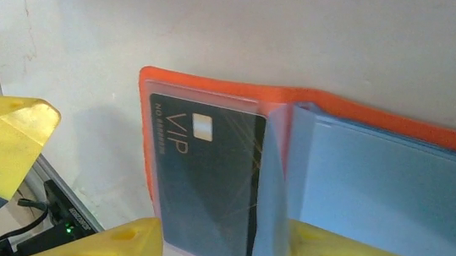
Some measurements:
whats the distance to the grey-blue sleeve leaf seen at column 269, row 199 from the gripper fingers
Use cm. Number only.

4

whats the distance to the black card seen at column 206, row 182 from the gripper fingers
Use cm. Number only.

4

